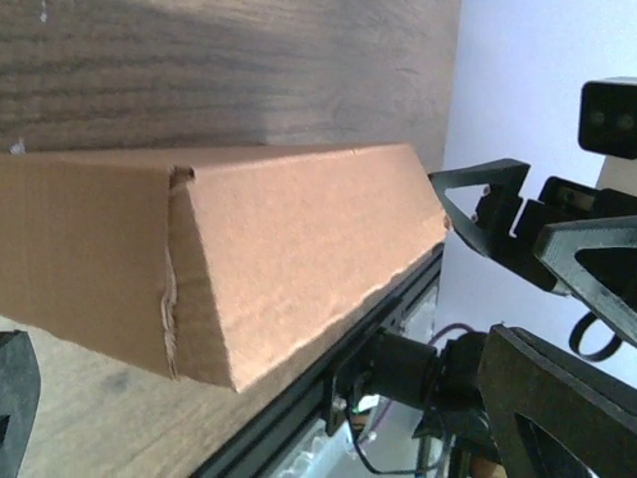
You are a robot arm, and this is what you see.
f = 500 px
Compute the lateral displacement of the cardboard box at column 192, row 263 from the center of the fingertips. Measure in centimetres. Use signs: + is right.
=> -1.5
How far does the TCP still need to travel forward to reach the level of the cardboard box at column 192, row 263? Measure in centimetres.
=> 2.3
